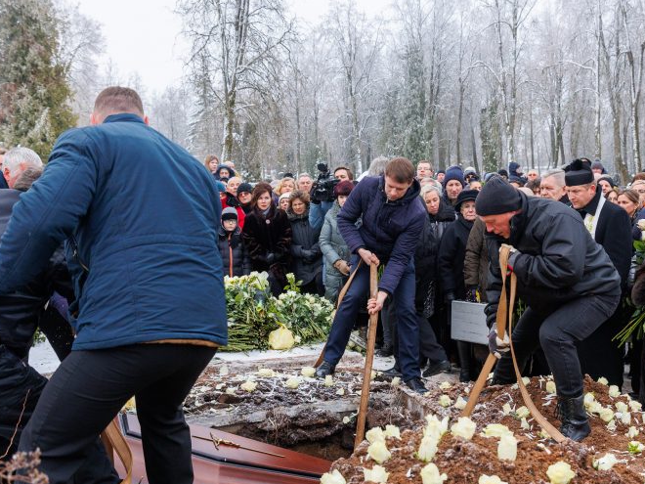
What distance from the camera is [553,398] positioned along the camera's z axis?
4.54m

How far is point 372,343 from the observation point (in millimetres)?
4836

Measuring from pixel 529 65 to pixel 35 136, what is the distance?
28.7 meters

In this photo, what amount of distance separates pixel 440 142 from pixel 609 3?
45.9ft

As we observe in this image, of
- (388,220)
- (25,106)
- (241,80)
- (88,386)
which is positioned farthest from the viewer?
(241,80)

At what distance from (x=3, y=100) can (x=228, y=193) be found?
37.3 ft

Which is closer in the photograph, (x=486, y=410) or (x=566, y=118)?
(x=486, y=410)

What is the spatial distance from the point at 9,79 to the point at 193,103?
30.0ft

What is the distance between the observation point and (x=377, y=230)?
5.71 meters

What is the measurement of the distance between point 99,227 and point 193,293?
440 mm

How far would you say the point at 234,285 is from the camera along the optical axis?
7.59 m

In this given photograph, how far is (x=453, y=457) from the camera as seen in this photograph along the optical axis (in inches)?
94.7

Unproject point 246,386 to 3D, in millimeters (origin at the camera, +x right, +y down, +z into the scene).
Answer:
(-560, 1072, 4851)

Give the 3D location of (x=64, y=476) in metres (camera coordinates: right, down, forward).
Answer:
(-0.96, 0.88, 2.45)

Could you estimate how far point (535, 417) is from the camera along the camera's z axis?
12.9 feet

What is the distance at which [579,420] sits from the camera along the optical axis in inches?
164

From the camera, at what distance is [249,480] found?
12.2 feet

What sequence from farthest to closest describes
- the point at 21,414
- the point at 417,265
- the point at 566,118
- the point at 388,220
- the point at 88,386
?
the point at 566,118 > the point at 417,265 > the point at 388,220 > the point at 21,414 > the point at 88,386

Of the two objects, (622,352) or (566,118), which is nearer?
(622,352)

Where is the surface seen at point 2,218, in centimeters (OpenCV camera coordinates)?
(-149, -11, 308)

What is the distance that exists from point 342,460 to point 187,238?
1.10m

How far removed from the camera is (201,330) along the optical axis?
255 cm

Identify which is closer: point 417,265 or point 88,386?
point 88,386
